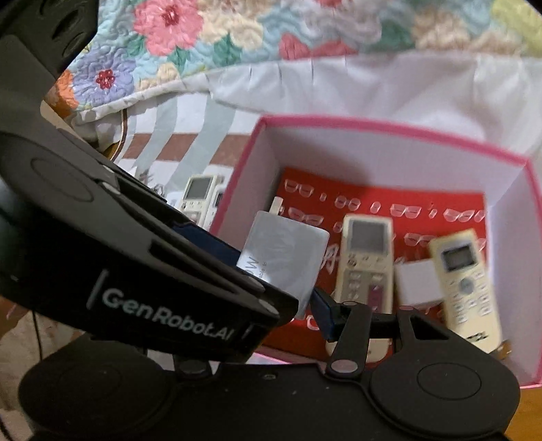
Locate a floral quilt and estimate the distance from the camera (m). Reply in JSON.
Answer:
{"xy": [203, 41], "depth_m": 0.326}

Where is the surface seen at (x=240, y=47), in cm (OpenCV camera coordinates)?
(-4.3, -25.2, 30.8)

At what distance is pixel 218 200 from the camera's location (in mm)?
325

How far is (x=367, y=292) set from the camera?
7.79 inches

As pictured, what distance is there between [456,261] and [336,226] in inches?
4.97

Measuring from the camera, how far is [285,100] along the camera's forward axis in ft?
1.12

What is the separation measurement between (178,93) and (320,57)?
0.988 feet

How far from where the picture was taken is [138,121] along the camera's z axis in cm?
49.6

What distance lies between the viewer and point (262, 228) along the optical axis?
137 mm

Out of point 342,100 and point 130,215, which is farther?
point 342,100

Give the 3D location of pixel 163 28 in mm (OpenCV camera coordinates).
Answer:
(-186, -343, 328)

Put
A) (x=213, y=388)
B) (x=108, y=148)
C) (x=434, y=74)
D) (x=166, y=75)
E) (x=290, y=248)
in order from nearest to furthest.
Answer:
(x=213, y=388)
(x=290, y=248)
(x=434, y=74)
(x=166, y=75)
(x=108, y=148)

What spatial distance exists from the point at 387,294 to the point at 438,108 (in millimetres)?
236

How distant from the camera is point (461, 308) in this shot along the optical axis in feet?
0.54

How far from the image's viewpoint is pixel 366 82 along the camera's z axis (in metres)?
0.26

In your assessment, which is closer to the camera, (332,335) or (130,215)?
(130,215)

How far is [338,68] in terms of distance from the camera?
0.861ft

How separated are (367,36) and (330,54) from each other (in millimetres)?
58
